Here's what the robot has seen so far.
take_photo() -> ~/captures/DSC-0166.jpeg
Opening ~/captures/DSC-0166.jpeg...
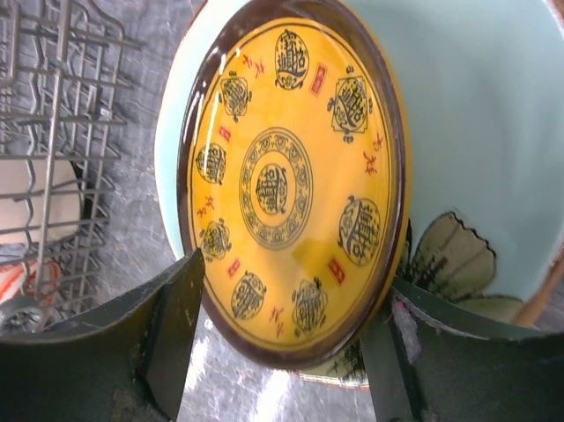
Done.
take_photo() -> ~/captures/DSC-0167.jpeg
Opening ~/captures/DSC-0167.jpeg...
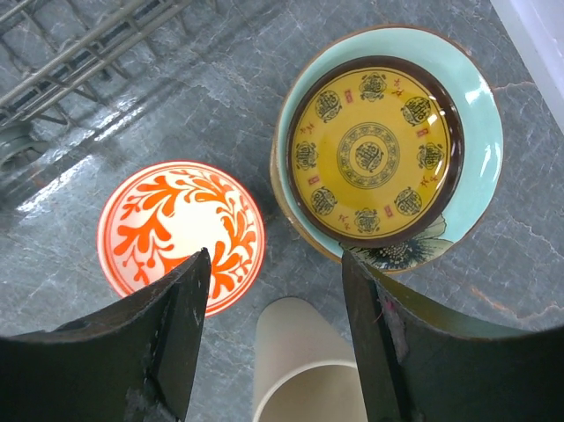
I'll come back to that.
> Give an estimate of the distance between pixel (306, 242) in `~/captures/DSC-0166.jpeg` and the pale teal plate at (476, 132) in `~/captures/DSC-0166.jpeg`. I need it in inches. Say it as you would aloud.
three inches
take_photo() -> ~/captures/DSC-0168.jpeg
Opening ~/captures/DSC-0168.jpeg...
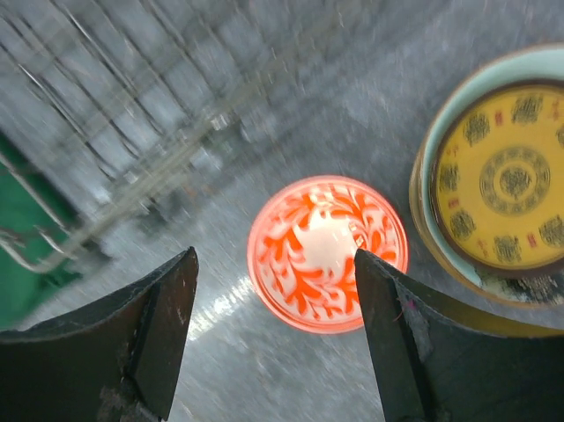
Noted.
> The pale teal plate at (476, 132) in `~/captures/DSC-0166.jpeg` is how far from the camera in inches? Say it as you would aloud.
five inches
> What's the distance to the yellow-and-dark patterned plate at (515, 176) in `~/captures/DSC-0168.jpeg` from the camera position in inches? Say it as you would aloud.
eleven inches
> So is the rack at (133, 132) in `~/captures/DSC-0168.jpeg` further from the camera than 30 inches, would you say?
no
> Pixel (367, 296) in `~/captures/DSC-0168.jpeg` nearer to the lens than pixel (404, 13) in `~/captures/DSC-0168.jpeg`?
yes
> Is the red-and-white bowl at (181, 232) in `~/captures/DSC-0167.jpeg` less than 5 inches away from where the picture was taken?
no
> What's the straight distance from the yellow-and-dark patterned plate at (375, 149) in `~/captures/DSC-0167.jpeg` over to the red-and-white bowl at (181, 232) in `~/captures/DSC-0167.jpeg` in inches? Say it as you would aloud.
seven inches
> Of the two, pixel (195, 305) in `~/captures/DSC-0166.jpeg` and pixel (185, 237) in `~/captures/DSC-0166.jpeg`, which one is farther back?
pixel (185, 237) in `~/captures/DSC-0166.jpeg`
